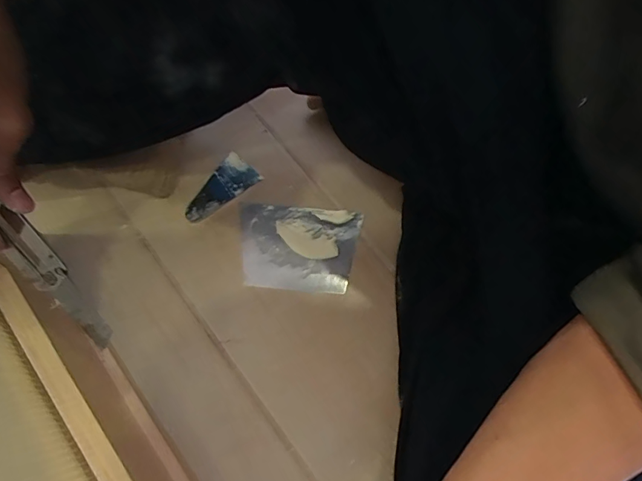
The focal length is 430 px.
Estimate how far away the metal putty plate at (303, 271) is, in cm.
49.5
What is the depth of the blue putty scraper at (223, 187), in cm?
50.9
